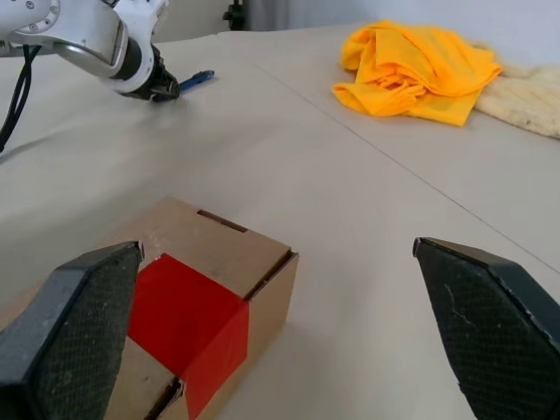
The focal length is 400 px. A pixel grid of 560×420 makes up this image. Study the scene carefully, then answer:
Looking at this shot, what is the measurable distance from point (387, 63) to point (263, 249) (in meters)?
0.40

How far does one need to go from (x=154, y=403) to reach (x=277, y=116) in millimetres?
401

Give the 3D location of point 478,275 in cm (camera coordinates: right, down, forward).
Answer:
(3.8, 1.3, 7.6)

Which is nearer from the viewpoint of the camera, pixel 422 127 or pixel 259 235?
pixel 259 235

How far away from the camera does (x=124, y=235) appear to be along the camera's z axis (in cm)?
21.0

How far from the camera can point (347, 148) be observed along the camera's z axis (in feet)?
1.42

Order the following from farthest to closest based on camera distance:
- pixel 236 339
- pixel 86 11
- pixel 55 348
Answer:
1. pixel 86 11
2. pixel 236 339
3. pixel 55 348

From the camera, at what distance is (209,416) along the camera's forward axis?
18.8cm

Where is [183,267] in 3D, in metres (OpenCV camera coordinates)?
(-0.047, 0.028, 0.193)

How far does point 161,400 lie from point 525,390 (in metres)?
0.12

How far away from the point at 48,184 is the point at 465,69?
0.53 metres

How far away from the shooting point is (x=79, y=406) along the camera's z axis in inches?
2.55

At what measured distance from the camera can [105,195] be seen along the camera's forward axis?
0.34 m

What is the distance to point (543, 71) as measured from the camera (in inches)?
22.11

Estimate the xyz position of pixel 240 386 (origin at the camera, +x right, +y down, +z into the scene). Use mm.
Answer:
(-21, 95, 211)

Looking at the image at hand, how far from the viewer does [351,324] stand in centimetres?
24.8

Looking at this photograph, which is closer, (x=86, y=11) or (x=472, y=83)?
(x=86, y=11)

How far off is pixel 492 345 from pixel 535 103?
1.824ft

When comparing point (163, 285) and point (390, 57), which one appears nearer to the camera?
point (163, 285)

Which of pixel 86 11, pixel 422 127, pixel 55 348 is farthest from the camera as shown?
pixel 422 127

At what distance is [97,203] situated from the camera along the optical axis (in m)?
0.33

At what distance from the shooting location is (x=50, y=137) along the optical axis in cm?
42.0

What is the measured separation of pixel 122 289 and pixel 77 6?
33.1cm
